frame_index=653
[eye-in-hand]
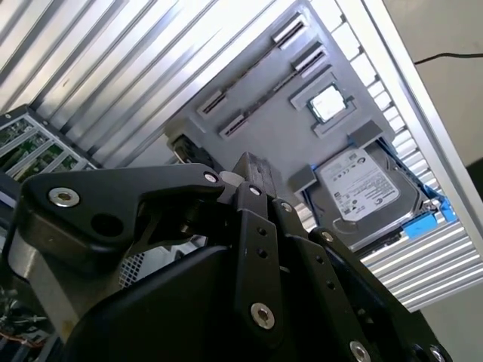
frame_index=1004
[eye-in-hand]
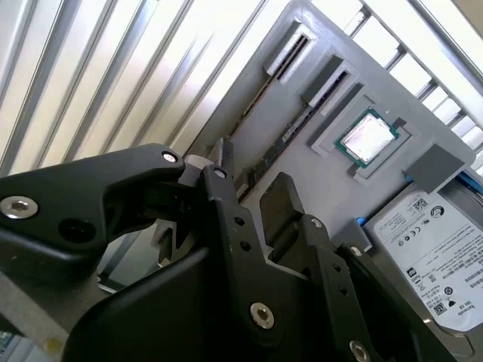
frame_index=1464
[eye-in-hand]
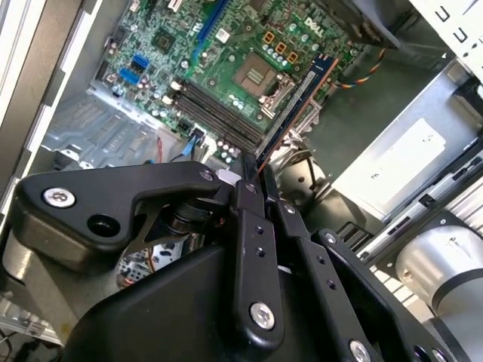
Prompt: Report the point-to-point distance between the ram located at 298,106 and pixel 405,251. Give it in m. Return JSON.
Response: {"value_m": 0.510}

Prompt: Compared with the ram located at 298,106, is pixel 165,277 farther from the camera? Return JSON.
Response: {"value": false}

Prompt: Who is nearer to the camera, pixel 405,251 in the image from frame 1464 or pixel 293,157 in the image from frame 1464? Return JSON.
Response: {"value": "pixel 293,157 in the image from frame 1464"}

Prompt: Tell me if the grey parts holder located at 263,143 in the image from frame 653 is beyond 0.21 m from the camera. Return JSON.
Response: {"value": true}

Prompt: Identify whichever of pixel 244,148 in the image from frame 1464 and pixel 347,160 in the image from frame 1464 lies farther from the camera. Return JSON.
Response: {"value": "pixel 244,148 in the image from frame 1464"}

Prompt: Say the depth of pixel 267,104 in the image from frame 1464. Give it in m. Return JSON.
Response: {"value_m": 0.382}

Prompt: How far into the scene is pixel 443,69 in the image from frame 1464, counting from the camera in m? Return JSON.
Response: {"value_m": 0.236}

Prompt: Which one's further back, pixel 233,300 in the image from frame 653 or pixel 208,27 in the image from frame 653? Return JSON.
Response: {"value": "pixel 208,27 in the image from frame 653"}

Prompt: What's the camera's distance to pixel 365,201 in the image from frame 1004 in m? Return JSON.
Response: {"value_m": 0.269}

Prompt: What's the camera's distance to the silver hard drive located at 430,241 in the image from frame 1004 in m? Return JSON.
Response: {"value_m": 0.216}

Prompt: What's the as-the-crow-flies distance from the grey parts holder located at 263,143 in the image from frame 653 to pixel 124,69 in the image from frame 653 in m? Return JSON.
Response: {"value_m": 0.183}

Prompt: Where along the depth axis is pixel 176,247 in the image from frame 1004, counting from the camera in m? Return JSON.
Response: {"value_m": 0.106}

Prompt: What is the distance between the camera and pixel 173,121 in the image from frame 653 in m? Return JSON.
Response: {"value_m": 0.361}

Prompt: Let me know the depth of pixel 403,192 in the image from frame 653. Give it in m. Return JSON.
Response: {"value_m": 0.276}

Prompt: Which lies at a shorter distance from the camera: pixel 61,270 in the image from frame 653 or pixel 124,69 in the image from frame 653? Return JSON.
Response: {"value": "pixel 61,270 in the image from frame 653"}

